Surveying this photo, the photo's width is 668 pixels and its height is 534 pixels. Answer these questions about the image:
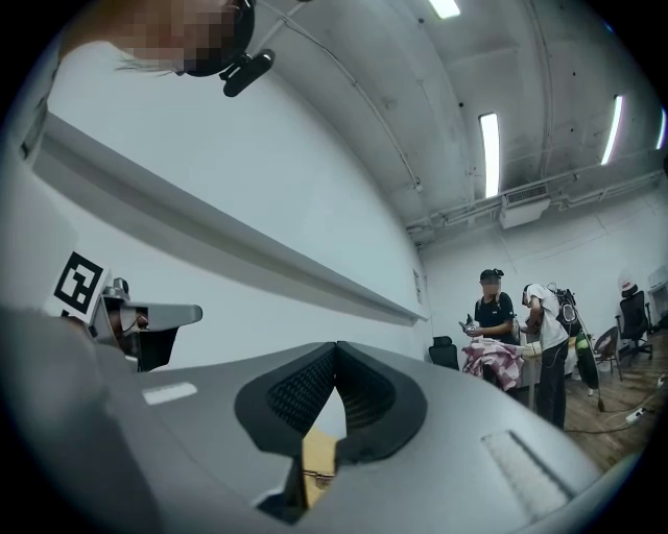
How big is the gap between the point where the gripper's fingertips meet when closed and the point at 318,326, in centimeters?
77.3

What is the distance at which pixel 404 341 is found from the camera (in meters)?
1.756

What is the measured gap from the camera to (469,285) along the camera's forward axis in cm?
228.1

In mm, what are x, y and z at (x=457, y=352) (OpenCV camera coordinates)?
(2009, 1447, 2006)

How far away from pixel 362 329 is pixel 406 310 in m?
0.804

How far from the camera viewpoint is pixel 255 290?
60.6 cm

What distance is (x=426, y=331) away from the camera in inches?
95.23

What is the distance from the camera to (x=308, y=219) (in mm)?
732

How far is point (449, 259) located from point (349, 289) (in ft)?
8.785

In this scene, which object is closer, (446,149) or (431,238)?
(446,149)

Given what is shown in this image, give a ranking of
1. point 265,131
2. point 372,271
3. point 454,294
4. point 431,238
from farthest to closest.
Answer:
1. point 431,238
2. point 454,294
3. point 372,271
4. point 265,131

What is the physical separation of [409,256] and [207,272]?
2.472m

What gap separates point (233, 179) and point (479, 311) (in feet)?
7.007

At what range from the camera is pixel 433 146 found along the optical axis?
5.050 feet

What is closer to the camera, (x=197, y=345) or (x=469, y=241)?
(x=197, y=345)

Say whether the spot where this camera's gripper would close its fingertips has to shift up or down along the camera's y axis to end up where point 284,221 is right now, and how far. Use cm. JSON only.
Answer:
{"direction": "up", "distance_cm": 22.7}

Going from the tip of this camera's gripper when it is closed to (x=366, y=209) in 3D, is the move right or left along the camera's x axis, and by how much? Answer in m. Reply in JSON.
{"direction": "right", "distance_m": 0.295}

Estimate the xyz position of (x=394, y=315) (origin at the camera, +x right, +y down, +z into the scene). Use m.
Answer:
(0.660, 0.579, 1.669)

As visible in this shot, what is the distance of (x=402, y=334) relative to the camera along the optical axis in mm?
1753

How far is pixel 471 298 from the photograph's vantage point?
2.183 metres

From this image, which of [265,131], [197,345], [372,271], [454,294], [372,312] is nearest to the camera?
[197,345]

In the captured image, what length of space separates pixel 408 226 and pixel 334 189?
209.9 centimetres

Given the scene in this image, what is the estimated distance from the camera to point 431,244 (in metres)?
3.003

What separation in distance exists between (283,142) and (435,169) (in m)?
2.129

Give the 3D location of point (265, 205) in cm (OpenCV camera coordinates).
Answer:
(-26.9, -22.5, 55.8)

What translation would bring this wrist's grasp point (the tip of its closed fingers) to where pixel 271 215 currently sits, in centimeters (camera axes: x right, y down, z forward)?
(-23.9, -24.2, 46.5)
